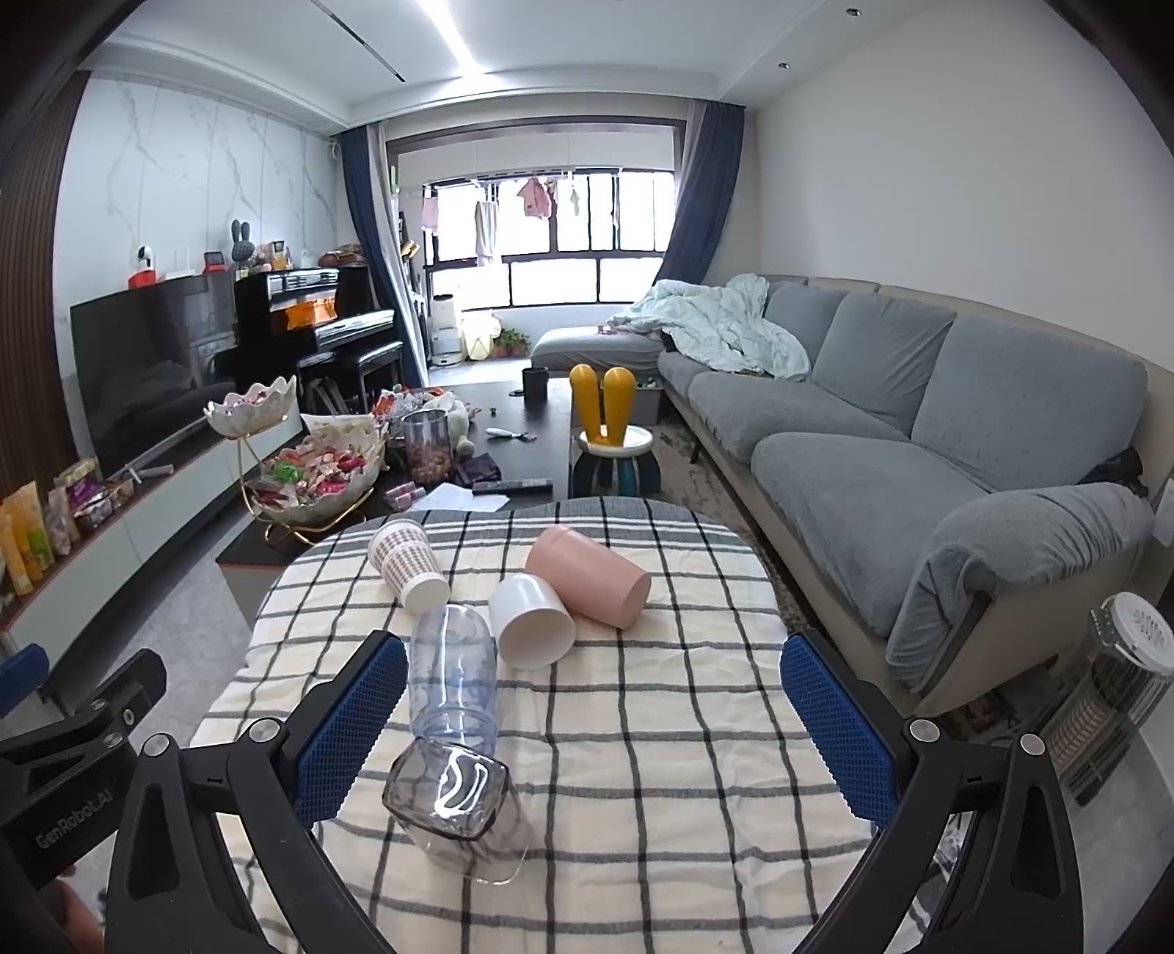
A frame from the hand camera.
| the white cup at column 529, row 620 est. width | 6.2 cm. |
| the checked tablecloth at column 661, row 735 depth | 31.5 cm. |
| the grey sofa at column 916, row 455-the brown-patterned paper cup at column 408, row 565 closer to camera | The brown-patterned paper cup. |
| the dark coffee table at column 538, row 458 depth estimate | 103.3 cm. |
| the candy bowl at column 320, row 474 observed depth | 74.2 cm. |
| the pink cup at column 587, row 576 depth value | 40.8 cm. |
